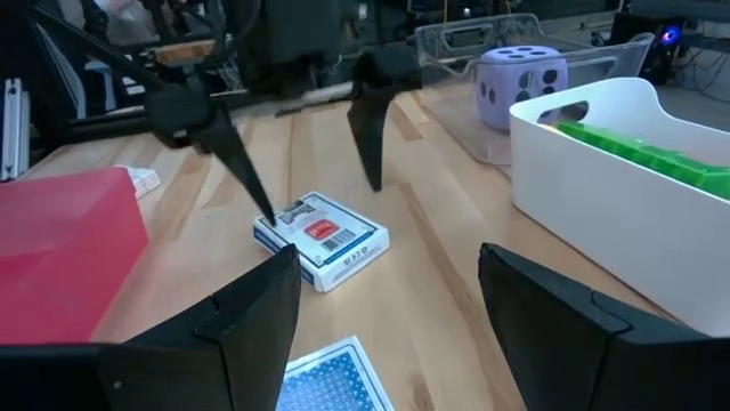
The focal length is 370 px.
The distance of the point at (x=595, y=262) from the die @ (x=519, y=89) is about 8.7 in.
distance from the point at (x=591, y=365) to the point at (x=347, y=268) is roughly 8.2 in
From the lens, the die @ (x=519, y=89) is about 15.7 in away.
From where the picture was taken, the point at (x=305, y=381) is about 7.2 in away.
